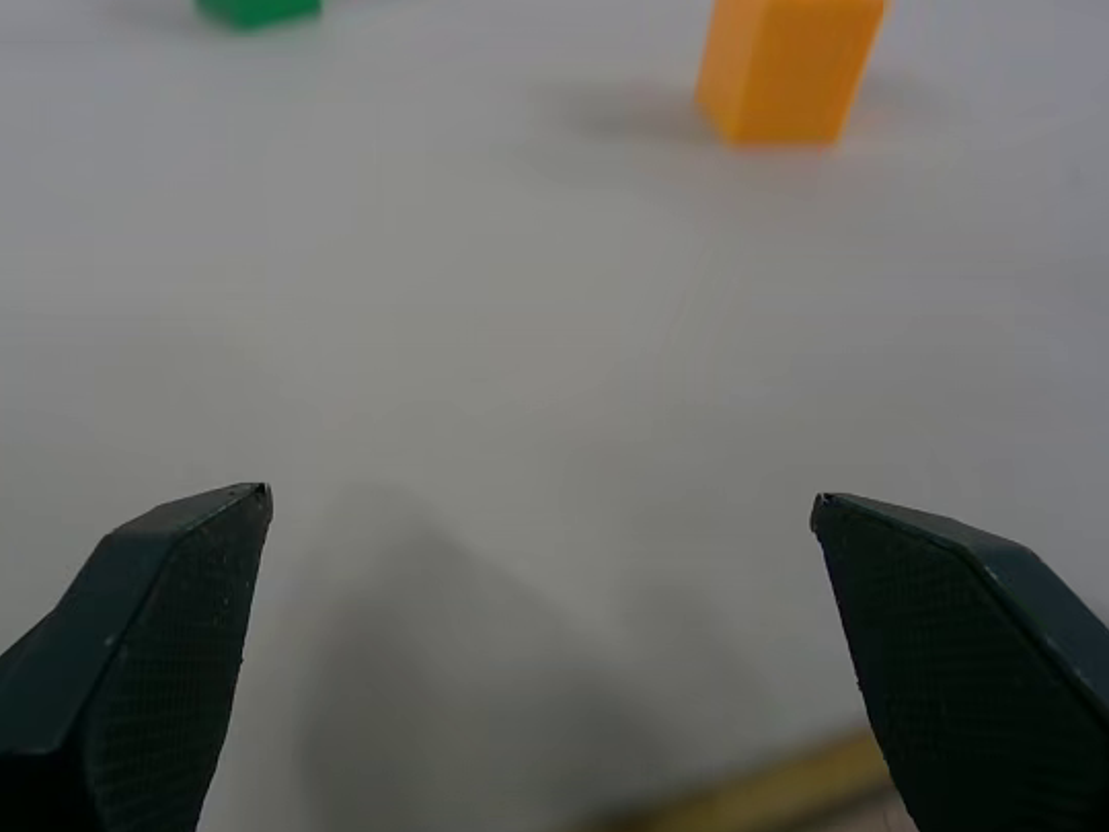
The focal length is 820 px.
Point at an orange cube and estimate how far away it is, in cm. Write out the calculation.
Pixel: (791, 33)
Opposite edges: (703, 57), (865, 57)
Size in the image = 865 − 703 = 162 px
Real size ≈ 4.2 cm
Distance = focal length × real size ÷ size in the image = 820 × 4.2 ÷ 162 = 21.3 cm
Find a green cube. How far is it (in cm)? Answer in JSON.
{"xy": [249, 1], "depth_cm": 25.9}
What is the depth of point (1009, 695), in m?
0.065
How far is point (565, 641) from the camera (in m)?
0.116
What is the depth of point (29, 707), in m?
0.058
